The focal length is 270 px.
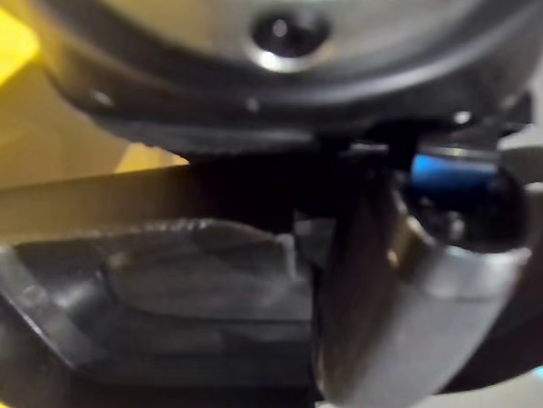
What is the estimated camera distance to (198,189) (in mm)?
88

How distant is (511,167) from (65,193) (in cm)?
13.5

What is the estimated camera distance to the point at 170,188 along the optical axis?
3.55 inches

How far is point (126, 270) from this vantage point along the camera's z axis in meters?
0.140

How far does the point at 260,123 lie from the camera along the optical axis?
0.055 meters

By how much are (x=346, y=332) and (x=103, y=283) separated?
0.127 meters

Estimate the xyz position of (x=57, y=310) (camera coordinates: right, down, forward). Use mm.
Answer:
(-113, 57, 146)

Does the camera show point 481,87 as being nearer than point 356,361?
Yes

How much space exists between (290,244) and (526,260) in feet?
0.183

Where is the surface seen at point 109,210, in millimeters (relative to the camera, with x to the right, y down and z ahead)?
(-52, 3, 90)

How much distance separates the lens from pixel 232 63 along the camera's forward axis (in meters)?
0.048

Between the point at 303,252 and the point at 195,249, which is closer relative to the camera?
the point at 303,252

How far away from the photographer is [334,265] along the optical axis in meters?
0.073

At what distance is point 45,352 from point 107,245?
0.084 m

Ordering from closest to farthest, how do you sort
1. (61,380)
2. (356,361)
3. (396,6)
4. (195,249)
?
(396,6), (356,361), (195,249), (61,380)

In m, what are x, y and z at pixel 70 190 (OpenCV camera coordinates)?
(-0.069, -0.004, 0.098)

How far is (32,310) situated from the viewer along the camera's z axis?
0.146 meters

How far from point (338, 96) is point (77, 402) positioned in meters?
0.215

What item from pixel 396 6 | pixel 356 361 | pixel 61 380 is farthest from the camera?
pixel 61 380

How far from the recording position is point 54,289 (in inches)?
5.59

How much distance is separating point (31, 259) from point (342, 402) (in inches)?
6.05

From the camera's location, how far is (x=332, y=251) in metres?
0.075

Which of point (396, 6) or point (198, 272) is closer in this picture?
point (396, 6)
